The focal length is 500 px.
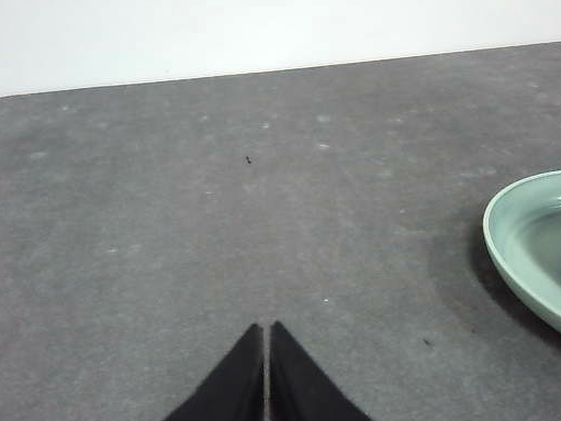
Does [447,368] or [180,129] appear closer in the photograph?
[447,368]

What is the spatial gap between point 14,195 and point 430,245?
1.137ft

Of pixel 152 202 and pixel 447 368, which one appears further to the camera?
pixel 152 202

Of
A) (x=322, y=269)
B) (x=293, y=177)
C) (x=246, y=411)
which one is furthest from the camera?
(x=293, y=177)

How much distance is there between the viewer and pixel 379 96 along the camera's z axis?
604 mm

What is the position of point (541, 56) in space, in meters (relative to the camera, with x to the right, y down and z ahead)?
(0.361, -0.213, 0.706)

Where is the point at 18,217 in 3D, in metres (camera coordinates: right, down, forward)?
(-0.211, 0.005, 0.397)

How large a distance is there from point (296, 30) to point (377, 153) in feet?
0.968

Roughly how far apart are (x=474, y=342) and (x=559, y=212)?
158 millimetres

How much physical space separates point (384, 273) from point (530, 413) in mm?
115

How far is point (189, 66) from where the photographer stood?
68.5 cm

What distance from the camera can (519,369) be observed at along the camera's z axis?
10.07 inches

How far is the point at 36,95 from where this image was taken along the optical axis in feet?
2.161

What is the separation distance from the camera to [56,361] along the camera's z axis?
0.269 m

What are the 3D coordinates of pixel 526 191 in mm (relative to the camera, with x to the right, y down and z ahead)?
(172, -13, 357)

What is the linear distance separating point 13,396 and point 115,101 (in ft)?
1.475

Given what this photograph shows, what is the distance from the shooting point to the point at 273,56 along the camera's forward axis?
0.698 m

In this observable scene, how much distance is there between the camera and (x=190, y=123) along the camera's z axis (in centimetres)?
55.6

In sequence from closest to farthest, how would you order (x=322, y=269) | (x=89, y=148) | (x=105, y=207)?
(x=322, y=269) < (x=105, y=207) < (x=89, y=148)

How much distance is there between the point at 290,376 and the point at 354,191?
329 millimetres

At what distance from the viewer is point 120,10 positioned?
63.4 centimetres

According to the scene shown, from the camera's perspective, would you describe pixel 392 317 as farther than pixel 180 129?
No

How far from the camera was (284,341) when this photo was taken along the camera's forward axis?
0.110 metres
